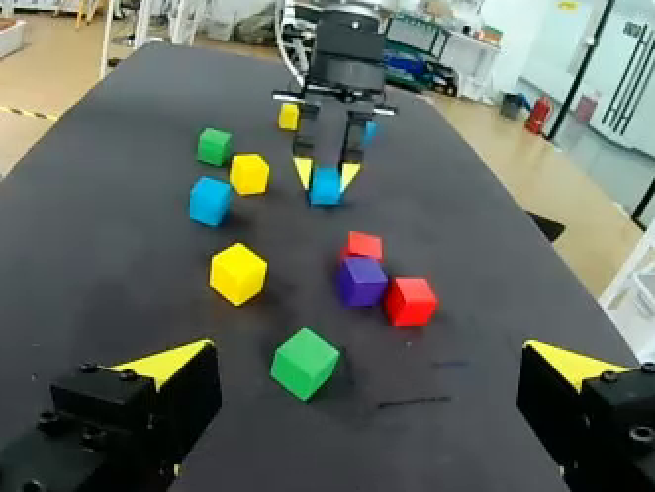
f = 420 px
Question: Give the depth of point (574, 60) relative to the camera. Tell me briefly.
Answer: It's about 3.783 meters away.

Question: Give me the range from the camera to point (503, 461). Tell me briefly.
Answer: Its depth is about 0.251 meters.

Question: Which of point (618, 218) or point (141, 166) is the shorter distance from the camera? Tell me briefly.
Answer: Point (141, 166).

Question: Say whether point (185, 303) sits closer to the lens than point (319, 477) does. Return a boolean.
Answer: false

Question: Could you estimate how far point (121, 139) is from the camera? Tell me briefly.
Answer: Maybe 0.451 meters.

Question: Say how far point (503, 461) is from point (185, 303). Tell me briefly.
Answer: ~0.258 meters

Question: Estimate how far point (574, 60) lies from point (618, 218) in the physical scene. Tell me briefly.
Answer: About 2.075 meters, straight-line.

